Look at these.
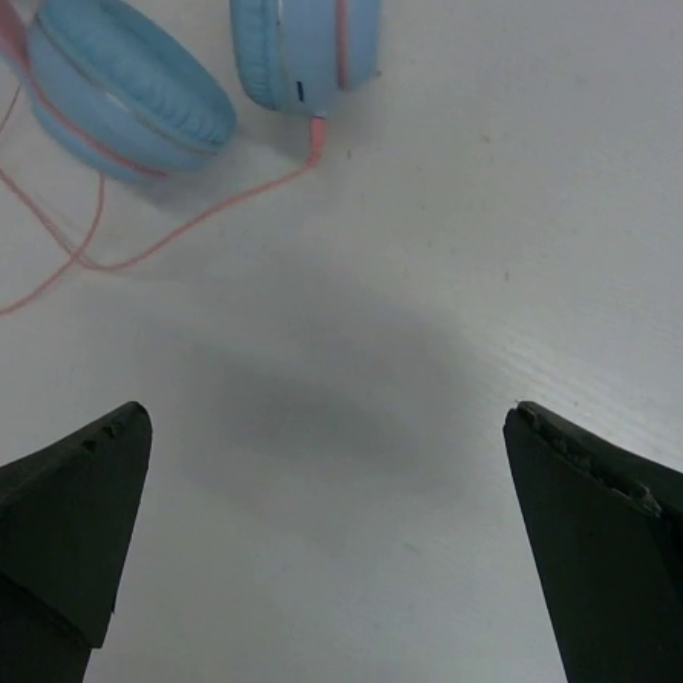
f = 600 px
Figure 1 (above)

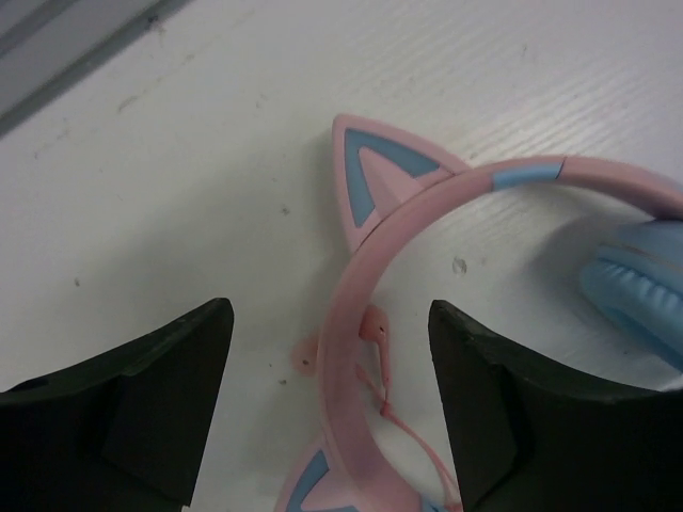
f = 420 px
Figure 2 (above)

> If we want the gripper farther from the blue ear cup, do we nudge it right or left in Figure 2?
left
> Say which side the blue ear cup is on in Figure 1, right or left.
left
